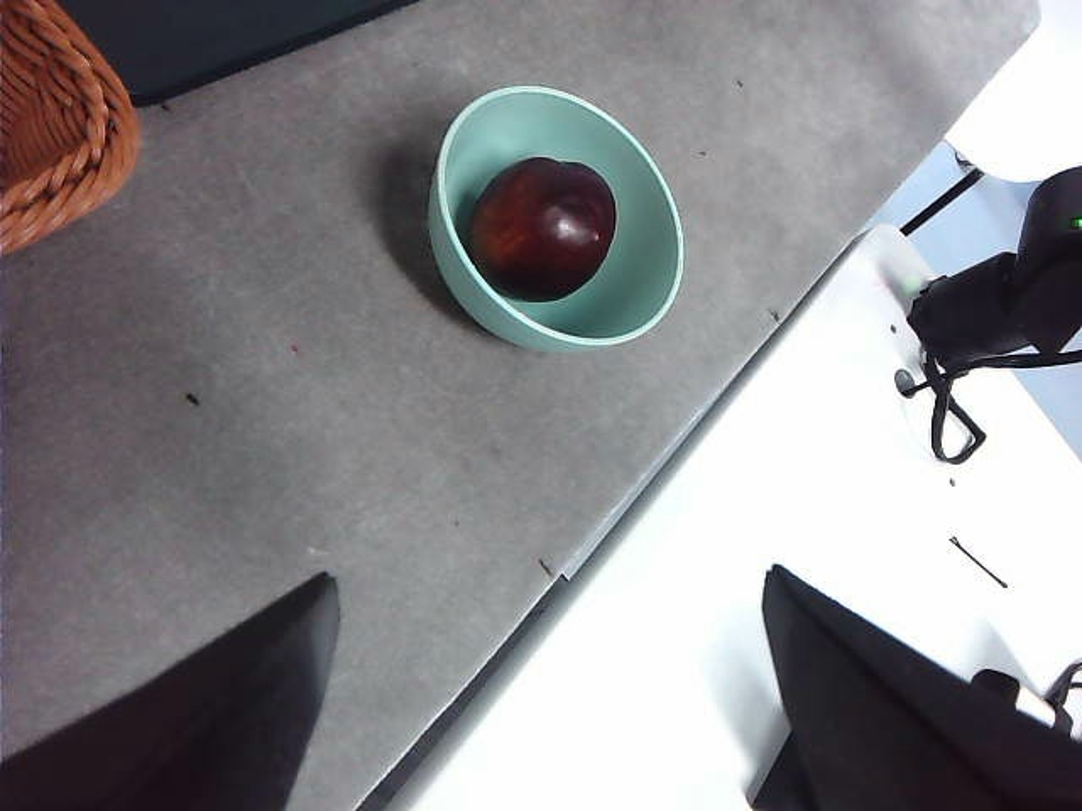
Prompt: whats closer to the camera the apple or the wicker basket
A) the apple B) the wicker basket
Response: B

Prompt: Test: the apple width greater than 30 millimeters?
A) No B) Yes
Response: B

Prompt: Estimate the true distance between the apple located at 543,227 and the wicker basket located at 70,125.
A) 792 millimeters B) 471 millimeters C) 167 millimeters D) 280 millimeters
Response: C

